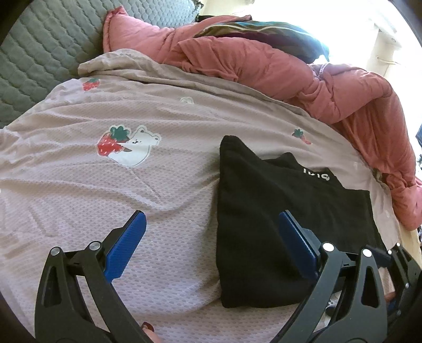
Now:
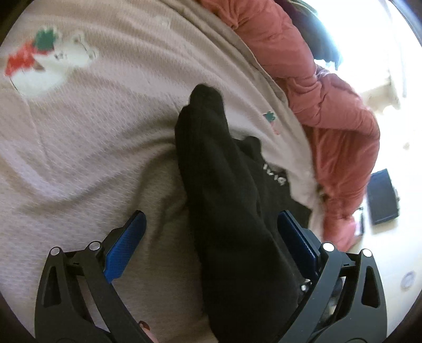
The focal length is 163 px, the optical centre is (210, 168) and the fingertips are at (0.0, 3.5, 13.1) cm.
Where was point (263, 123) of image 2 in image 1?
[292, 140]
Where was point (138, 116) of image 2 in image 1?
[201, 164]
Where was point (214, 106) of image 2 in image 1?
[231, 146]
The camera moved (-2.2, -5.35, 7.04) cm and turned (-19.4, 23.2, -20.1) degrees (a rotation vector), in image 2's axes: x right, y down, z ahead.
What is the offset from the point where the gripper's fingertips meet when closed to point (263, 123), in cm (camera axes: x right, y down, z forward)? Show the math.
Match in image 1: (292, 140)
Lens distortion: too large to triangulate
Estimated depth ~ 29.9 cm
Right of the camera ~ 10.3 cm
Down from the camera ~ -8.9 cm
Offset = (right, down, depth) - fingertips = (10.3, -8.9, 29.9) - (0.0, 3.5, 13.1) = (10.3, -12.4, 16.8) cm
Between the fingers? no
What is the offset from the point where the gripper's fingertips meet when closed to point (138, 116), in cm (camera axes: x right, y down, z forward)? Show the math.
Match in image 1: (201, 164)
Lens distortion: too large to triangulate
Estimated depth ~ 12.0 cm
Right of the camera ~ -6.0 cm
Down from the camera ~ -4.3 cm
Offset = (right, down, depth) - fingertips = (-6.0, -4.3, 12.0) - (0.0, 3.5, 13.1) = (-6.0, -7.8, -1.1) cm
Between the fingers? no
